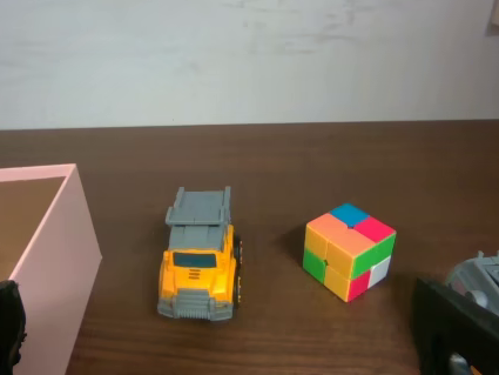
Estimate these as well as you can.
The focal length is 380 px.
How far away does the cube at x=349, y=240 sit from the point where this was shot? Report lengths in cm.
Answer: approximately 29 centimeters
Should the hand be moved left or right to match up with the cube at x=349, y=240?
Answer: right
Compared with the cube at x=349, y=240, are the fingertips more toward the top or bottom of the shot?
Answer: bottom
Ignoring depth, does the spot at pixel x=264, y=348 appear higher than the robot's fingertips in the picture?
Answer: no
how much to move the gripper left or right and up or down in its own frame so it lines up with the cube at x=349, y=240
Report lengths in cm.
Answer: 11 centimeters to the right / 10 centimeters down
